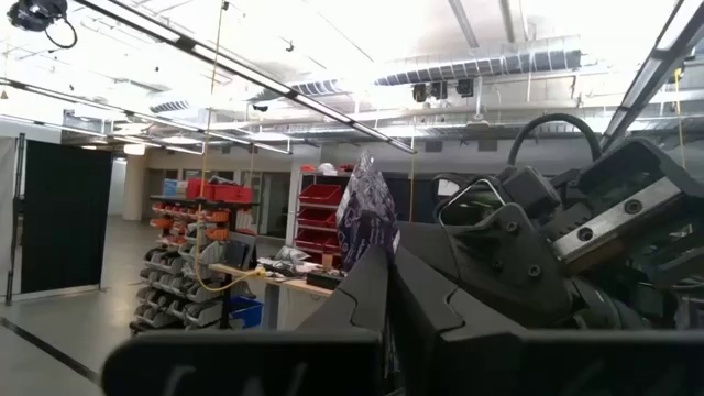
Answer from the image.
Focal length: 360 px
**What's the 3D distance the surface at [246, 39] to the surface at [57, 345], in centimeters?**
My estimate is 318.6 centimeters.

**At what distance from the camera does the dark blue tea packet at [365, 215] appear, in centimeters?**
10.7 centimeters from the camera.

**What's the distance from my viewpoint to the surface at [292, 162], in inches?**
Maybe 218.9 inches.

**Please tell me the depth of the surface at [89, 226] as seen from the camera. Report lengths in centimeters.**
The surface at [89, 226] sits about 401.7 centimeters away.

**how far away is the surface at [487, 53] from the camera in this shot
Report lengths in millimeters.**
It's 3615 millimeters away.

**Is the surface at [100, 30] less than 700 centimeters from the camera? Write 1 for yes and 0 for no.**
1

